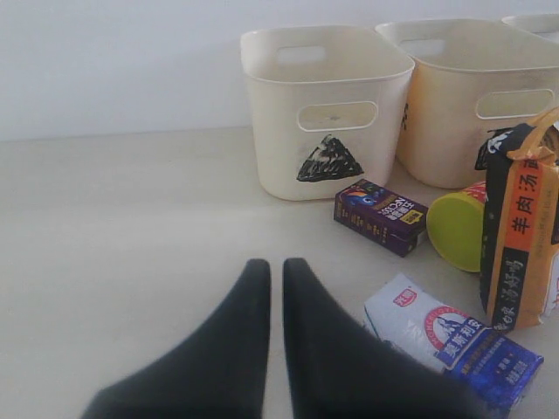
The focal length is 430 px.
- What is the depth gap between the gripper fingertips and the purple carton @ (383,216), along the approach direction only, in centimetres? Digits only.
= 26.6
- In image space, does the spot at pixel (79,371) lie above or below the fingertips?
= below
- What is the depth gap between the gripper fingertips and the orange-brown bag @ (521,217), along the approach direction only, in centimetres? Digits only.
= 14.2
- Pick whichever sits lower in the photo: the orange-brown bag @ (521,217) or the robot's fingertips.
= the robot's fingertips
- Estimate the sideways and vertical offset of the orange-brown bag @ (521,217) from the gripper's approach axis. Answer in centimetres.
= right 14.7 and down 3.7
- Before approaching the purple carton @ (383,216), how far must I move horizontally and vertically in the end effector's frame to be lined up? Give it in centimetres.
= right 9.6 and down 9.1
